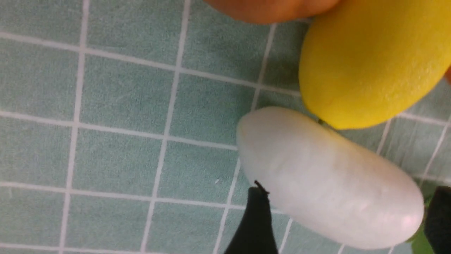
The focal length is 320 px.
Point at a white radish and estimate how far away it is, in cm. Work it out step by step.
Location: (309, 169)
Endpoints: (236, 134), (416, 231)
Span in the image = √((416 - 236)² + (231 - 134)²) = 204 px
True span ≈ 9.4 cm
Depth = focal length × true span / span in the image = 320 × 9.4 / 204 = 14.7 cm
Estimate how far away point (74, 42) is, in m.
0.166
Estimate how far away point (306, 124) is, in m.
0.168
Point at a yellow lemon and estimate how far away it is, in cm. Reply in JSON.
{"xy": [370, 66], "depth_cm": 13.9}
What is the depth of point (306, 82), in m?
0.162
